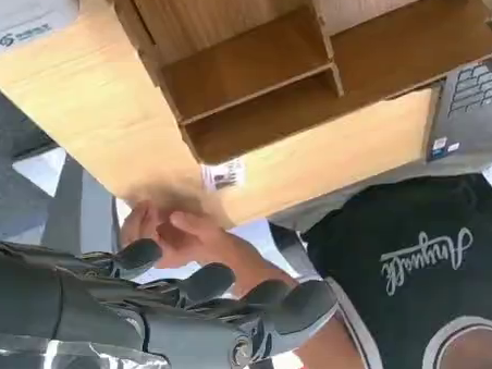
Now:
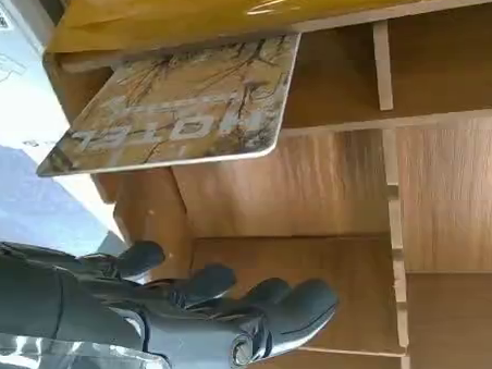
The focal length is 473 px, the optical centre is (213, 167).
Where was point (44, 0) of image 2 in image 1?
out of view
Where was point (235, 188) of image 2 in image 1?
[188, 7]
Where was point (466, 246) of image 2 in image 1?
[349, 4]
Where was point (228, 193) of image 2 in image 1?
[183, 14]
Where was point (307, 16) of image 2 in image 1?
out of view
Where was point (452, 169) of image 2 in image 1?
out of view
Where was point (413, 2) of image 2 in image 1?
out of view
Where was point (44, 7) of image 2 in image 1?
out of view
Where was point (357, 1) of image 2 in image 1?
out of view
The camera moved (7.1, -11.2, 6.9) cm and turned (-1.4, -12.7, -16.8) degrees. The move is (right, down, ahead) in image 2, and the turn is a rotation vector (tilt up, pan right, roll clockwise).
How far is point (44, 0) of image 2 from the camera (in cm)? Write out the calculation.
In image 1: out of view, so can't triangulate
Depth ≈ 20.0 cm
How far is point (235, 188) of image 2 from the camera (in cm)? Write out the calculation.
In image 1: (188, 7)
Lens distortion: small
Without the rotation = (188, 7) rotated by (1.4, 12.7, 16.8) degrees = (343, 5)
Disparity in y = 5 − 188 = -183 px
Pixels from centre = 5 − 167 = -162 px
Depth = (focal length × move down − pixels from centre × move ahead) ÷ disparity = (473 × (-11.2) − (-162) × 6.9) ÷ (-183) = (-5297.6 − (-1117.8)) ÷ (-183) = -4179.8 ÷ (-183) = 22.8 cm
